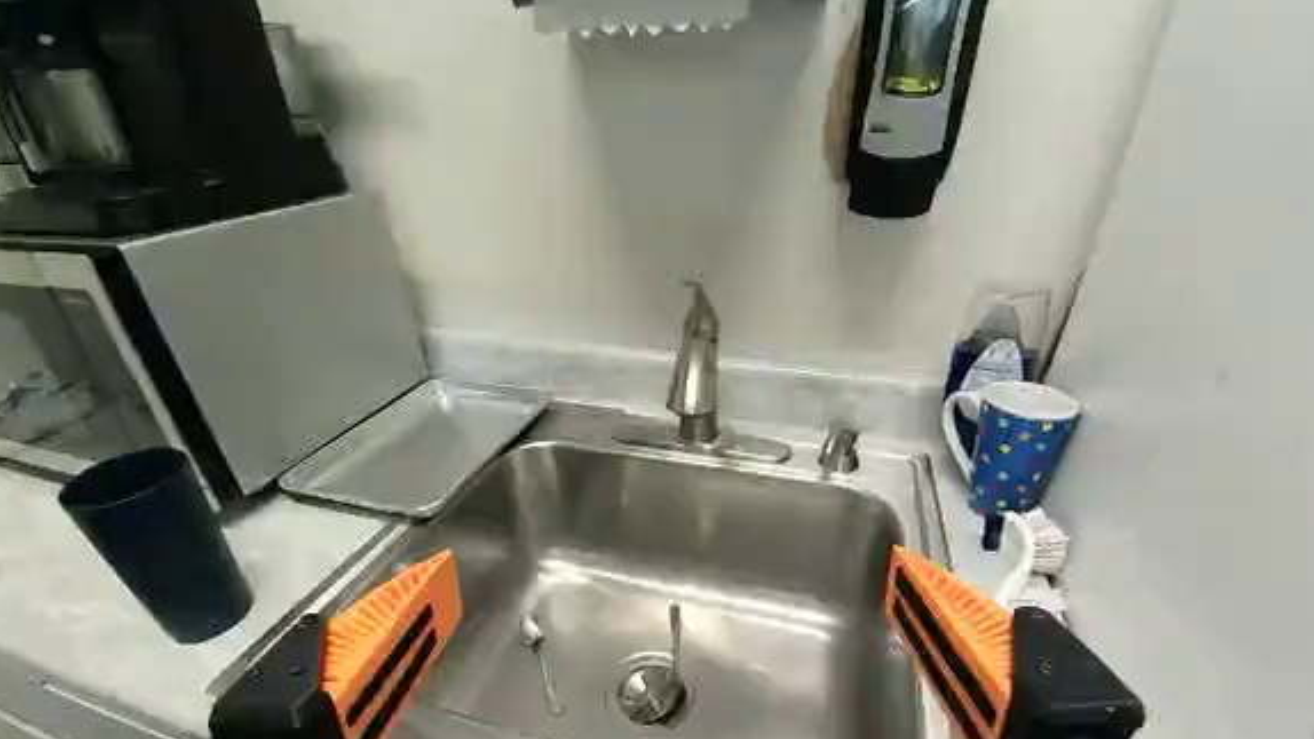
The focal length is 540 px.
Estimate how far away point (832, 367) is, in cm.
75.3
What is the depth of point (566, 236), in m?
0.77
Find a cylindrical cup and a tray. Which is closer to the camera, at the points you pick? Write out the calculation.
Cylindrical cup: pixel (140, 509), depth ≈ 41.4 cm
Tray: pixel (401, 463), depth ≈ 72.4 cm
Compare the depths: 41.4 < 72.4
Answer: cylindrical cup
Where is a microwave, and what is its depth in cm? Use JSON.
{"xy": [239, 342], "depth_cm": 59.4}
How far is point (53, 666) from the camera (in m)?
0.47
